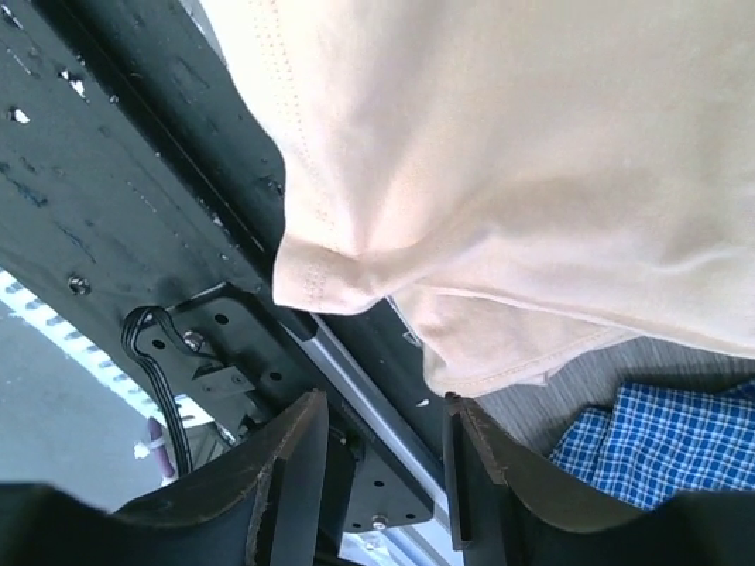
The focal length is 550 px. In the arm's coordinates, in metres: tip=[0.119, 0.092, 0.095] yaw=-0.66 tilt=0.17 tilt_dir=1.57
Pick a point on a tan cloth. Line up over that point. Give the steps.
Tan cloth: at (562, 179)
Where the gripper would land: (408, 265)
Gap right in the picture ~ 0.048 m
Gap up in the picture ~ 0.035 m
Picture right, in the arm's axes = (cos(yaw), sin(yaw)) = (cos(-0.66), sin(-0.66)) = (0.790, -0.613)
Picture up, in the arm's axes = (-sin(yaw), cos(yaw)) = (0.613, 0.790)
Move = gap right * picture right + gap up * picture up = 0.048 * (0.790, -0.613) + 0.035 * (0.613, 0.790) = (0.059, -0.002) m
Goal = tip + move = (0.119, 0.092) + (0.059, -0.002) = (0.178, 0.090) m
Length of the move = sqrt(0.059**2 + (-0.002)**2) = 0.059 m
Lined up already (within 0.02 m)? 0.059 >= 0.02, so no
